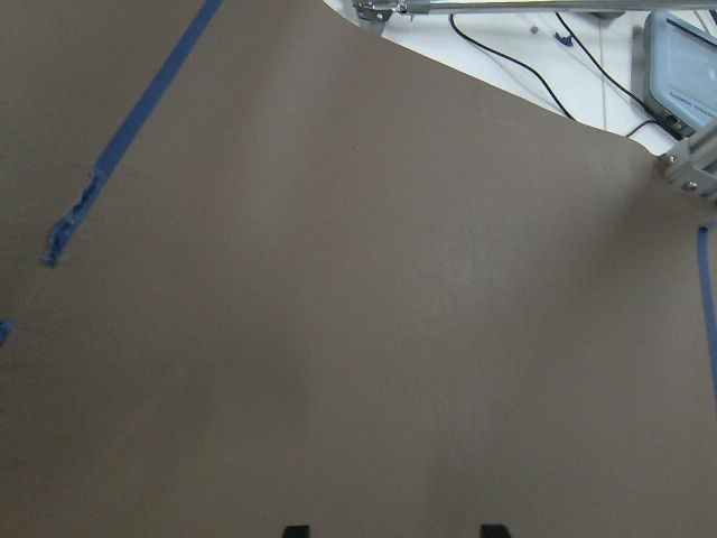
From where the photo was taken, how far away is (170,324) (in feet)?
0.81

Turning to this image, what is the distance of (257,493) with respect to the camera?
0.23 meters

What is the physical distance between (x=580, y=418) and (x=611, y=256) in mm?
127

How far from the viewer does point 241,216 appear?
0.29 m

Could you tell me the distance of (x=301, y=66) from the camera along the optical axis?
35.3cm

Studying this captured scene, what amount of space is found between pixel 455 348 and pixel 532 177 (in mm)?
156

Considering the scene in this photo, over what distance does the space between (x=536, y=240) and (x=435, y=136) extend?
9.9cm

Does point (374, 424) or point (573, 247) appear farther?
point (573, 247)

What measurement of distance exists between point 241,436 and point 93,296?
9.5 centimetres

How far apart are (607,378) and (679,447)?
0.06 meters

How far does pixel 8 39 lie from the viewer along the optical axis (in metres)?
0.29

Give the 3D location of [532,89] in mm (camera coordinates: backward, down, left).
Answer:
(-600, -211, -200)

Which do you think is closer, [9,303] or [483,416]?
[9,303]

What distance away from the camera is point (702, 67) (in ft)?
2.27

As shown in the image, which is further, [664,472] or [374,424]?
[664,472]

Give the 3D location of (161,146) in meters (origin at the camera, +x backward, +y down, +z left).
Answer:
(-0.290, -0.070, 0.110)

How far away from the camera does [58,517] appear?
0.658 ft

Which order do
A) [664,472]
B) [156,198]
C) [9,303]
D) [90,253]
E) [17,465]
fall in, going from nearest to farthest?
[17,465], [9,303], [90,253], [156,198], [664,472]

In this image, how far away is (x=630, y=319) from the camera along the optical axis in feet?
1.12

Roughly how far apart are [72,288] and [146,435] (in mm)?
77

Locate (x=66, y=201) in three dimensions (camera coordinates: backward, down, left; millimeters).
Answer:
(-259, -35, 145)

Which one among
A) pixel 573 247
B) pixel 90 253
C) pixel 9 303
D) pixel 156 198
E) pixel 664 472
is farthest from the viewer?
pixel 573 247

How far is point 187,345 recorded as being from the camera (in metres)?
0.24
